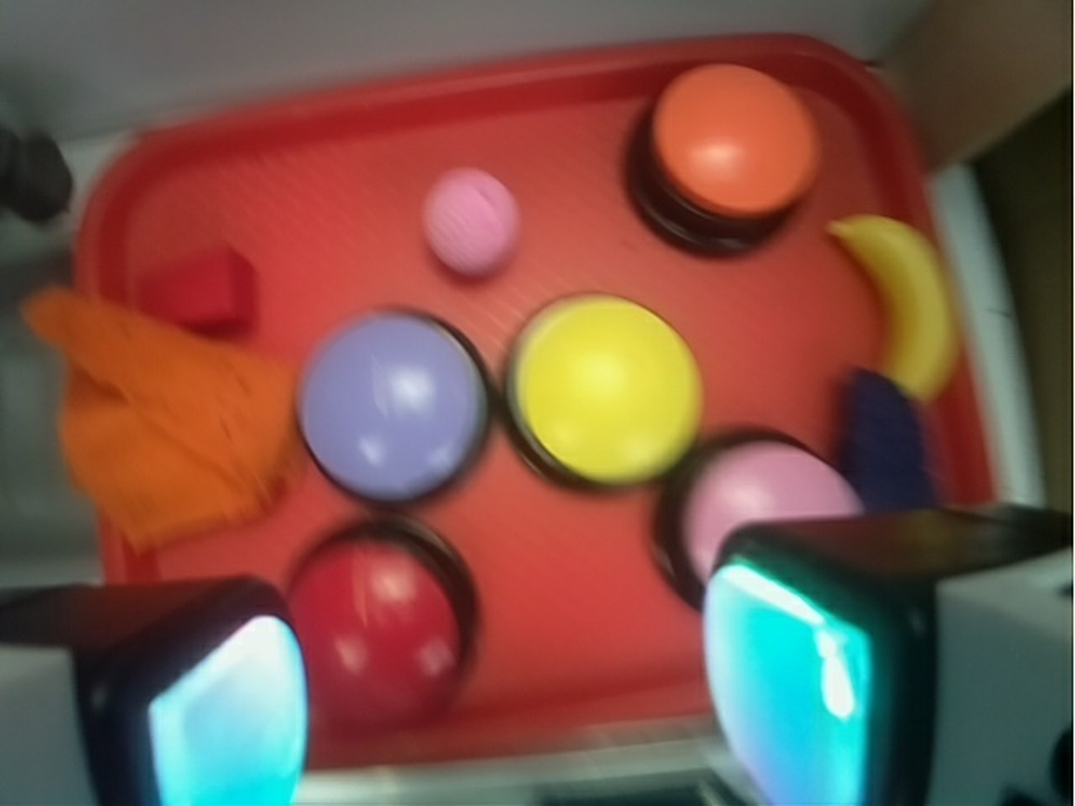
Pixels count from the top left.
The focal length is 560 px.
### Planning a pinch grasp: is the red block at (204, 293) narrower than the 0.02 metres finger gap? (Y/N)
N.

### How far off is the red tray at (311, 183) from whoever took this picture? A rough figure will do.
Its depth is about 0.27 metres.

